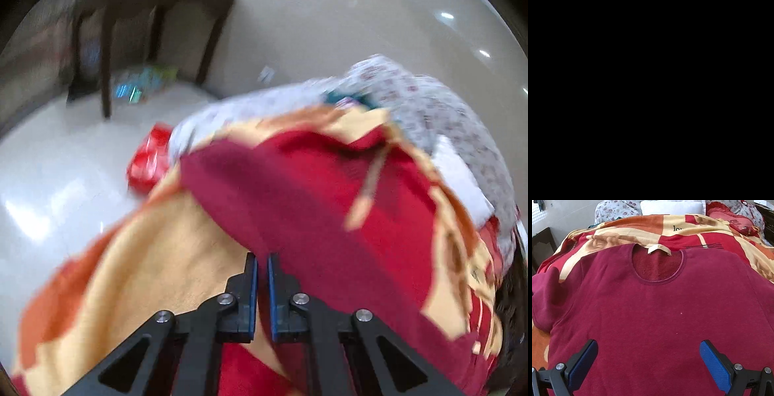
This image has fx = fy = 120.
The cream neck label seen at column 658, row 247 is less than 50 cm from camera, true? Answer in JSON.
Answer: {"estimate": true}
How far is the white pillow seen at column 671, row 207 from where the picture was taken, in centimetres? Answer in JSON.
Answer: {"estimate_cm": 56.5}
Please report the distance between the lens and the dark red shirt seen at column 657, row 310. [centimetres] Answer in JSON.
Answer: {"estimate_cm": 16.2}
